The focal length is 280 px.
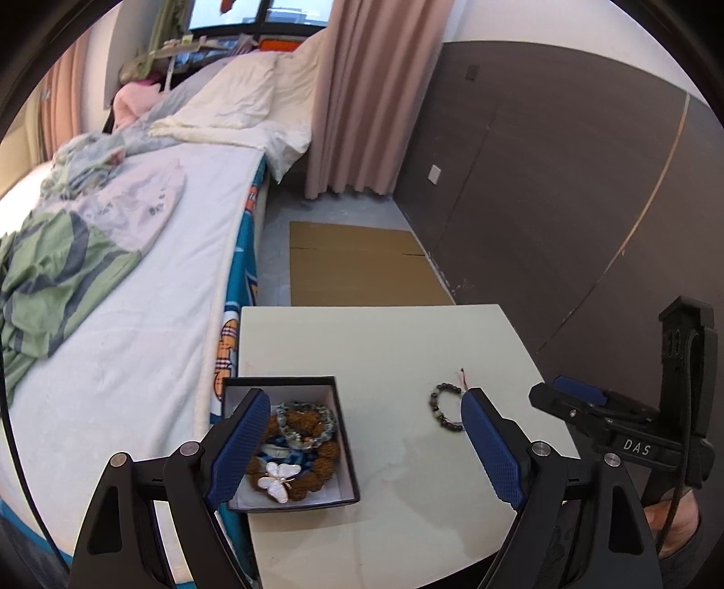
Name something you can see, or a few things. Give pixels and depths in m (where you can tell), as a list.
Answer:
- white butterfly ornament [278,480]: 0.197 m
- green striped garment [50,281]
- worktop [385,345]: 0.365 m

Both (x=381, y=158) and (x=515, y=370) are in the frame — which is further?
(x=381, y=158)

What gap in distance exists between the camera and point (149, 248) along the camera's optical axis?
1.206 ft

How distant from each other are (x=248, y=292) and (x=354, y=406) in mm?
301

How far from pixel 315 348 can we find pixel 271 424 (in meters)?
0.12

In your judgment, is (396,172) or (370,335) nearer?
(370,335)

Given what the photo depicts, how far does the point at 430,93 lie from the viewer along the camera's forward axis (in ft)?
4.02

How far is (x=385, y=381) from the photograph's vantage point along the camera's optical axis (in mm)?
329

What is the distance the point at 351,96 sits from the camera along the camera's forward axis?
1.14 meters

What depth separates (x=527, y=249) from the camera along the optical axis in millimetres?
794

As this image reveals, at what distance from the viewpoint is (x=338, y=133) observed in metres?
1.29

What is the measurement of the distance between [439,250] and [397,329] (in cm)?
102.4

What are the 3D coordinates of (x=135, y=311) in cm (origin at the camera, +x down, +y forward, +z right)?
(-0.5, 28.7, -31.4)

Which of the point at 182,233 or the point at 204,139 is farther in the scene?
the point at 204,139

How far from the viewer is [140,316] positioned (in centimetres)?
28.6

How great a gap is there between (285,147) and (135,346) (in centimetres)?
102.8

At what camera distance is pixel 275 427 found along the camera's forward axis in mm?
231

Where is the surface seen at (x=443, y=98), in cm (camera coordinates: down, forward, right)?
(-117.3, 112.6, 42.8)
